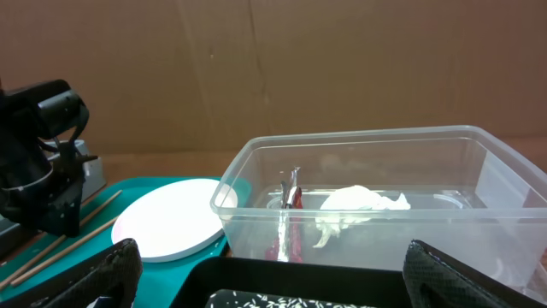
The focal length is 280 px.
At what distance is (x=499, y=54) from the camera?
1.563ft

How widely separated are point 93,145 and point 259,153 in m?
0.593

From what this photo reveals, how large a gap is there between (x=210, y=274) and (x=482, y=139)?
1.159 ft

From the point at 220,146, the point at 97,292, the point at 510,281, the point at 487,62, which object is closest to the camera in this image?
the point at 97,292

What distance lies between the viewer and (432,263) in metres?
0.079

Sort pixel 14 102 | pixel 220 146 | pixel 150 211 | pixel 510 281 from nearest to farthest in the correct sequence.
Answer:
pixel 510 281 < pixel 14 102 < pixel 150 211 < pixel 220 146

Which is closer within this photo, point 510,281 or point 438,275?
point 438,275

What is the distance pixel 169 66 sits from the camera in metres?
0.616

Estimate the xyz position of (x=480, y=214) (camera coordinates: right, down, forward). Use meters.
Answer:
(0.166, 0.049, 0.218)

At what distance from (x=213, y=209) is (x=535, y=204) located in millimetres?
298

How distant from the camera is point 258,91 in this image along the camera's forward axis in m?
0.599

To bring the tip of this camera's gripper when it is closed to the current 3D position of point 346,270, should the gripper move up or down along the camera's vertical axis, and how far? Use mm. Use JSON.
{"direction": "down", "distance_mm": 76}

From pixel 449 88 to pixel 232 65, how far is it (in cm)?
42.7

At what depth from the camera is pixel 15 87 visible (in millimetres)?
738

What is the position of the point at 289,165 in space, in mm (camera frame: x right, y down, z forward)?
(28, 19, 432)

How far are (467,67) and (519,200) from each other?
323 mm

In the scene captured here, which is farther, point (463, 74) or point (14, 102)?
point (463, 74)

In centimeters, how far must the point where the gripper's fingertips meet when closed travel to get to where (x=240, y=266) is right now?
21.6

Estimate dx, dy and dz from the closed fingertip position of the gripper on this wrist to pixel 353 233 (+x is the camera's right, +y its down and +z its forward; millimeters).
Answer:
(77, 39, 162)

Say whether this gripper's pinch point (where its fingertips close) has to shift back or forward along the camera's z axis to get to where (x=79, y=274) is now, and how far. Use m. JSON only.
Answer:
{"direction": "back", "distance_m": 0.027}

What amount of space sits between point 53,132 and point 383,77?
0.542 meters

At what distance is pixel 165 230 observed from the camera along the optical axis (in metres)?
0.398

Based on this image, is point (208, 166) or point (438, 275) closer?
point (438, 275)

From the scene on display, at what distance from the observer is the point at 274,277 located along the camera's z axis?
285mm

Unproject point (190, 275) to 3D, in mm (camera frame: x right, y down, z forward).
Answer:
(-82, 125, 281)

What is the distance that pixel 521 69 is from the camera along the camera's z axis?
0.480 metres

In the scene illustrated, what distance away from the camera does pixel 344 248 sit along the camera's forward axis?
268mm
